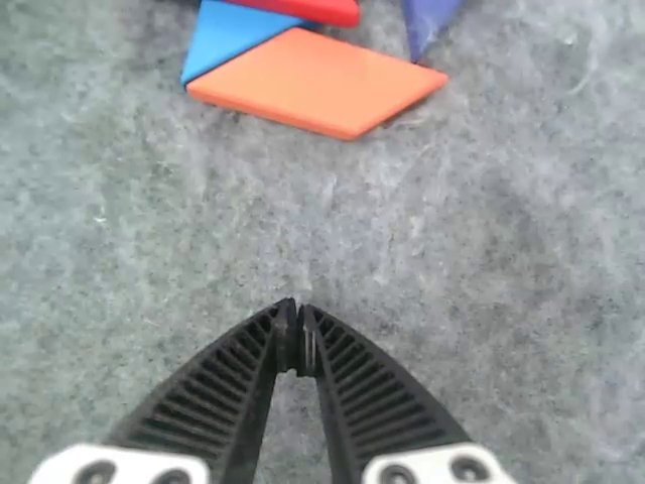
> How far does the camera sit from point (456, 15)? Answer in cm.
15.2
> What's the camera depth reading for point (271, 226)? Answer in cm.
13.7
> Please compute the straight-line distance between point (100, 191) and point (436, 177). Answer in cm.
10.1
